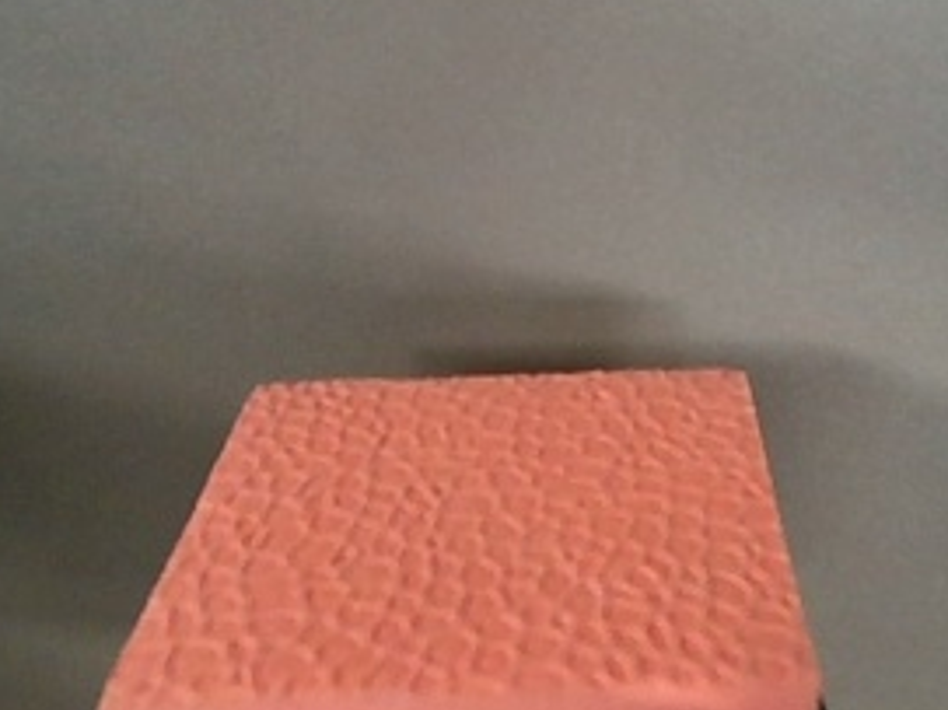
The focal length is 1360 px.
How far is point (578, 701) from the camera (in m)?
0.106
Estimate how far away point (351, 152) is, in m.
0.186
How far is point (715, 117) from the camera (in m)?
0.181
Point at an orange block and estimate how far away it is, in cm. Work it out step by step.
Pixel: (463, 690)
Edge pixels: (106, 692), (816, 692)
Apparent size = 816 − 106 = 710 px
True size ≈ 5.7 cm
Distance = focal length × true size ÷ apparent size = 1360 × 5.7 ÷ 710 = 10.9 cm
